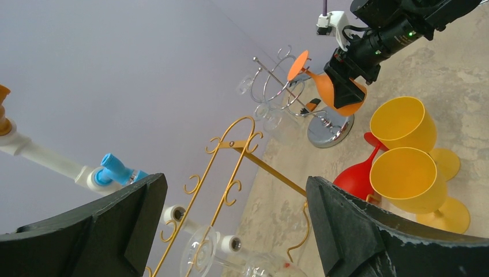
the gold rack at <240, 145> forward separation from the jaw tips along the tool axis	162mm.
